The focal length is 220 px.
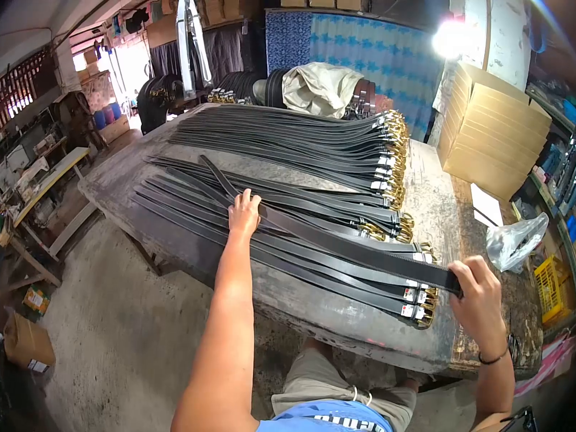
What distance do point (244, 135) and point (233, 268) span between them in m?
0.829

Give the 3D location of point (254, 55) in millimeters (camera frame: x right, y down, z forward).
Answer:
(-378, -2048, 2249)

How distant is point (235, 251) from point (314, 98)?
1.226 m

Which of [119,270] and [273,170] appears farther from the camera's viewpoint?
[119,270]

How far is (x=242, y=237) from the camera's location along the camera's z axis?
0.512 metres

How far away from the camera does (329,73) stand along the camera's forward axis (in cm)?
119.0

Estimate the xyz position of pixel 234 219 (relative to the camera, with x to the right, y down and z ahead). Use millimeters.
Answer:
(-138, 9, 559)

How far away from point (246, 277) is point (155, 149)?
1053 millimetres

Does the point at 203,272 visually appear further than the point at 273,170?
No

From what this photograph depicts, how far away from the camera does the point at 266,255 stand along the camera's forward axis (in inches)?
23.91

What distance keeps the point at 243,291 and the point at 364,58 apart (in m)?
2.522

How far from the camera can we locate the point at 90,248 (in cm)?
137.1

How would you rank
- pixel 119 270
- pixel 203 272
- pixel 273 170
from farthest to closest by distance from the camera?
pixel 119 270 > pixel 273 170 > pixel 203 272

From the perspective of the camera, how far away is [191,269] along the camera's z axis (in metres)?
0.588

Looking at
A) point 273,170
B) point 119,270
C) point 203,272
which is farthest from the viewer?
point 119,270

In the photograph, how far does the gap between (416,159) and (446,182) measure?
212 mm

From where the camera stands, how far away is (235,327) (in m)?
0.287

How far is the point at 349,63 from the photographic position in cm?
181.1

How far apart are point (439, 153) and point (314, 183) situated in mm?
844

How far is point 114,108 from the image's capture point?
2.996 m

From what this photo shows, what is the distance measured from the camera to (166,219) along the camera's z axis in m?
0.690

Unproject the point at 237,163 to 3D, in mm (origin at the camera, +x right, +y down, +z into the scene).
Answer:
(-223, -233, 947)
